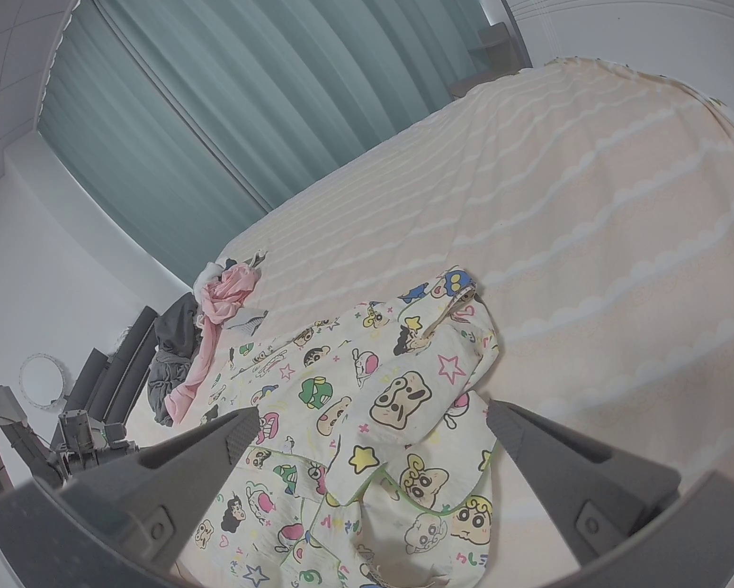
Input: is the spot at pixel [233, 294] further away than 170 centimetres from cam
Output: no
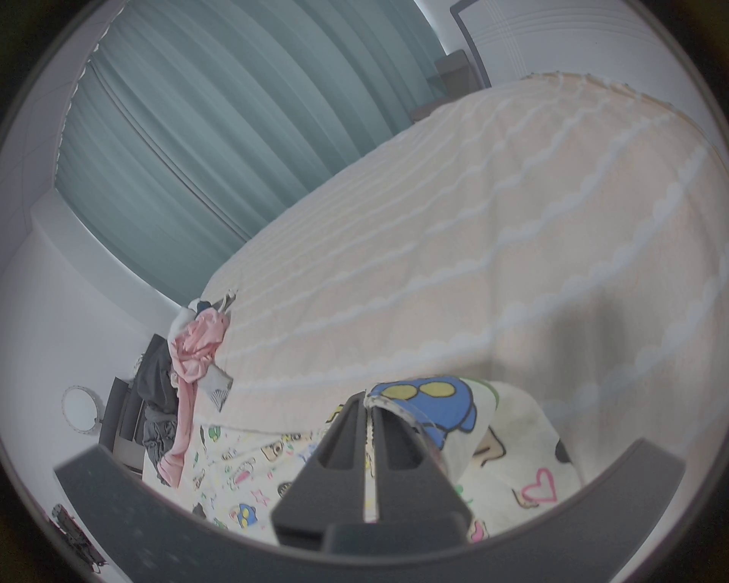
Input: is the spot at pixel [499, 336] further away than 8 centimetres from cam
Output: yes
